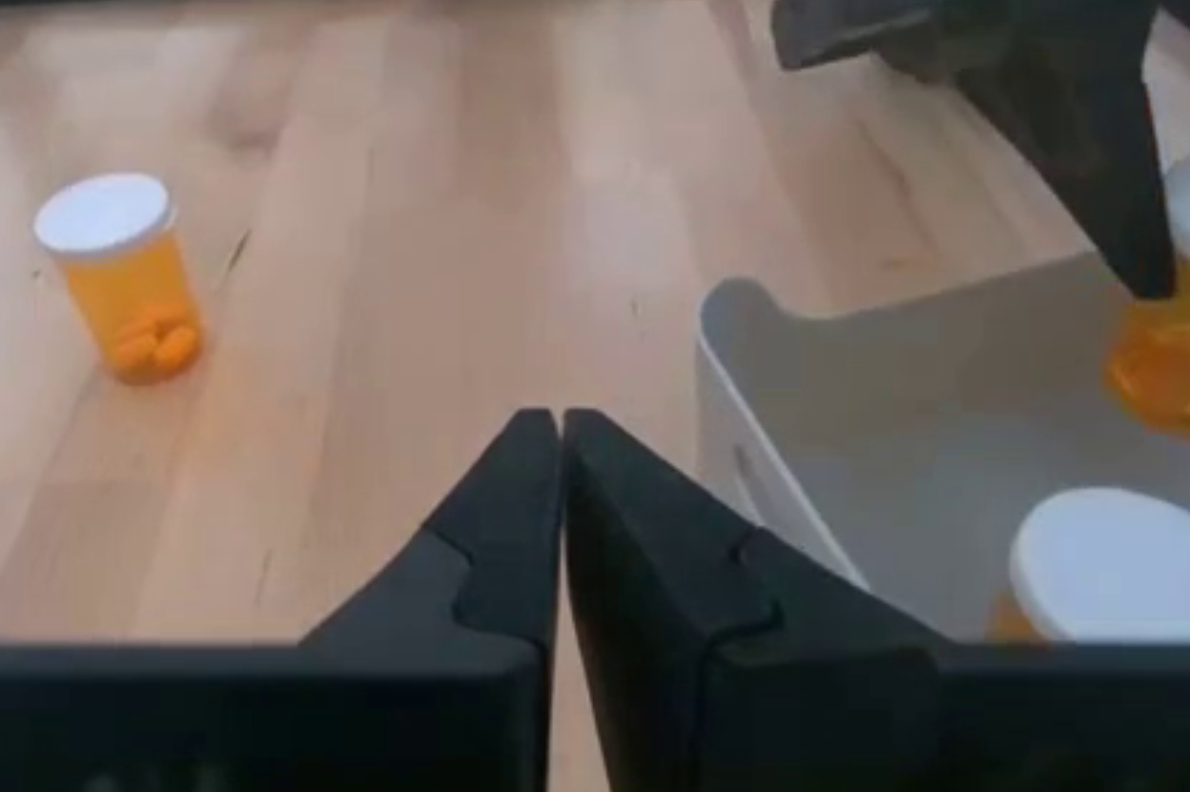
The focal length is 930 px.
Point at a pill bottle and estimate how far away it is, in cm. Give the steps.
Position in the image: (110, 218)
Endpoints: (84, 182), (185, 367)
Apparent size = √((185 - 84)² + (367 - 182)²) = 211 px
Physical size ≈ 7.5 cm
Depth = focal length · physical size / apparent size = 930 · 7.5 / 211 = 33.1 cm
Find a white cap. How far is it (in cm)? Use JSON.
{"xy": [1125, 570], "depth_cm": 18.4}
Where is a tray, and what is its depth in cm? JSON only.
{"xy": [902, 418], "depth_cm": 30.1}
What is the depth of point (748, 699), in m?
0.06
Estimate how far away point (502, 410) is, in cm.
31.9
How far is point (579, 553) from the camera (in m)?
0.10
